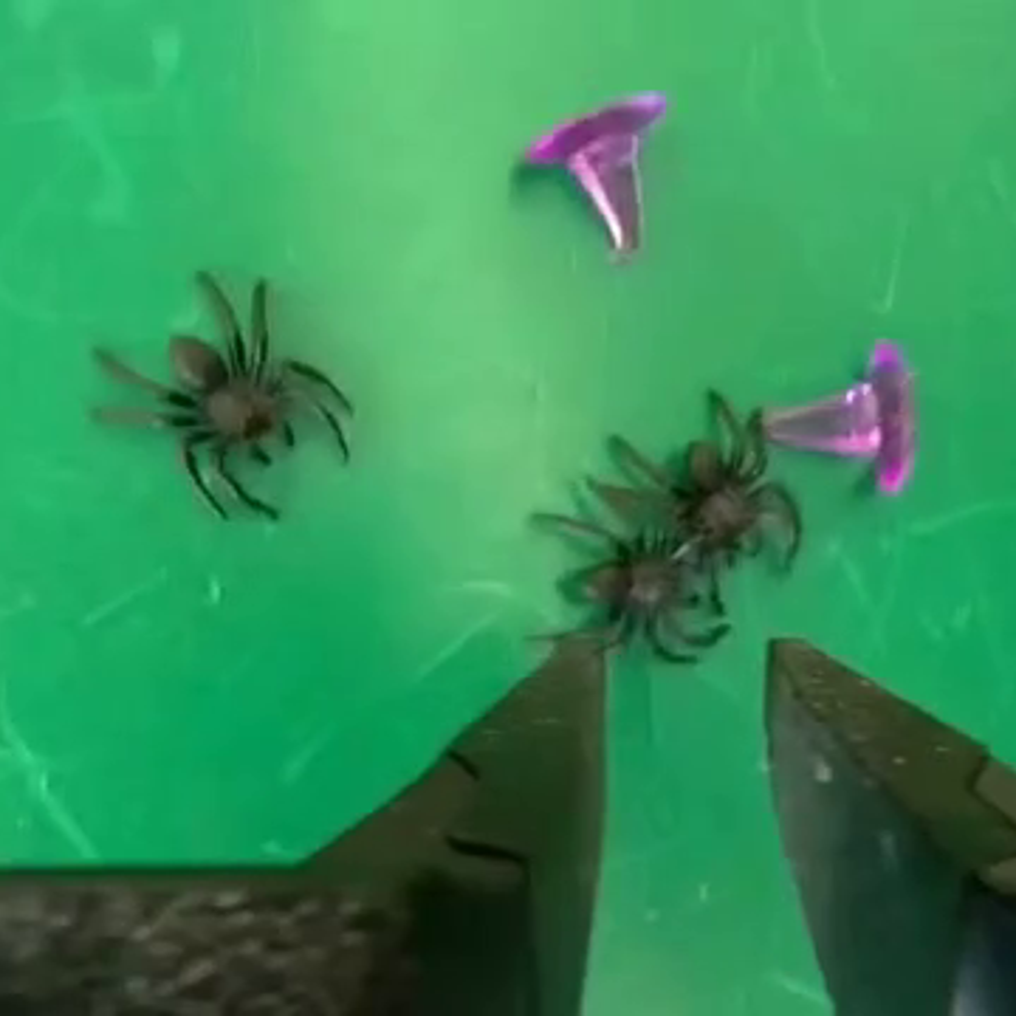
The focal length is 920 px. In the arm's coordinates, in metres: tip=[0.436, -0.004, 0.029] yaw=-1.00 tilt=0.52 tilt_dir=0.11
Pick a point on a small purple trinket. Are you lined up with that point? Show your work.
Small purple trinket: pixel (859, 424)
Going straight down, the gripper lands at: (623, 663)
Offset right in the picture ≈ 0.041 m
Offset up in the picture ≈ 0.039 m
Picture right, in the arm's axes = (cos(yaw), sin(yaw)) = (cos(-1.00), sin(-1.00)) = (0.540, -0.841)
Picture up, in the arm's axes = (-sin(yaw), cos(yaw)) = (0.841, 0.540)
Move = offset right × picture right + offset up × picture up = 0.041 × (0.540, -0.841) + 0.039 × (0.841, 0.540) = (0.055, -0.013) m
Target = tip + move = (0.436, -0.004) + (0.055, -0.013) = (0.491, -0.017) m
Distance to move = √(0.055² + (-0.013)²) = 0.057 m
Lined up (within 0.02 m)? 0.057 ≥ 0.02, so no
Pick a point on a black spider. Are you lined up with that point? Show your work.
Black spider: pixel (639, 579)
Going straight down, the gripper lands at: (623, 663)
Offset right in the picture ≈ 0.002 m
Offset up in the picture ≈ 0.013 m
Picture right, in the arm's axes = (cos(yaw), sin(yaw)) = (cos(-1.00), sin(-1.00)) = (0.540, -0.841)
Picture up, in the arm's axes = (-sin(yaw), cos(yaw)) = (0.841, 0.540)
Move = offset right × picture right + offset up × picture up = 0.002 × (0.540, -0.841) + 0.013 × (0.841, 0.540) = (0.012, 0.005) m
Target = tip + move = (0.436, -0.004) + (0.012, 0.005) = (0.448, 0.001) m
Distance to move = √(0.012² + 0.005²) = 0.013 m
Lined up (within 0.02 m)? 0.013 < 0.02, so yes
